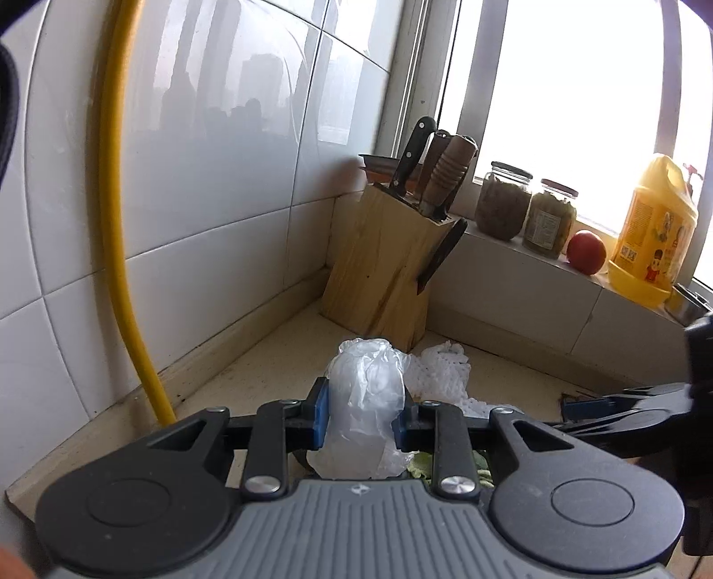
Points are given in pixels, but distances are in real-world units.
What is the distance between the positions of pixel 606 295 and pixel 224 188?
0.54m

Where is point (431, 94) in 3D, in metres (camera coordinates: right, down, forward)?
(0.147, -0.414, 0.556)

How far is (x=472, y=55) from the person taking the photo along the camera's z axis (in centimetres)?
44.3

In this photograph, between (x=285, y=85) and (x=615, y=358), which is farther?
(x=615, y=358)

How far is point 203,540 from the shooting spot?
0.139 ft

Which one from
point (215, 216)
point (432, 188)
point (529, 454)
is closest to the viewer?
point (529, 454)

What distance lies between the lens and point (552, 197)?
1.408 feet

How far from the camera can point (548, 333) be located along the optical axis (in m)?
0.47

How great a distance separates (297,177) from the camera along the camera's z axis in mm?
413

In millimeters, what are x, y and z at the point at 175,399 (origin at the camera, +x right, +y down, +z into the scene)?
(-194, 104, 304)

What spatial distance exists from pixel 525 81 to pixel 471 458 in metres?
0.64

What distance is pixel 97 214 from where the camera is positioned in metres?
0.18

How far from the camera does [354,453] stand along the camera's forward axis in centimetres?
11.9

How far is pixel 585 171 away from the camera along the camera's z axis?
0.46 m

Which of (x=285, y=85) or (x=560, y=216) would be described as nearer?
(x=285, y=85)

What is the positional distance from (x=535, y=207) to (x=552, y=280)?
0.12 m

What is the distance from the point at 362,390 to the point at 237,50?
313 millimetres

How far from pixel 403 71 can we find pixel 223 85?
423 millimetres

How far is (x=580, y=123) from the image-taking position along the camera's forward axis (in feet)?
1.42

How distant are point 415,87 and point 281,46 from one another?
0.38 metres

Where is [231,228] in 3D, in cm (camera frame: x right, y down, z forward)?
(-13.7, -7.9, 33.6)

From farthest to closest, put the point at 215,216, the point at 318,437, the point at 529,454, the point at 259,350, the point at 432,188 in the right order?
the point at 259,350 > the point at 432,188 > the point at 215,216 > the point at 318,437 > the point at 529,454

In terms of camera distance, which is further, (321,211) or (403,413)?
(321,211)
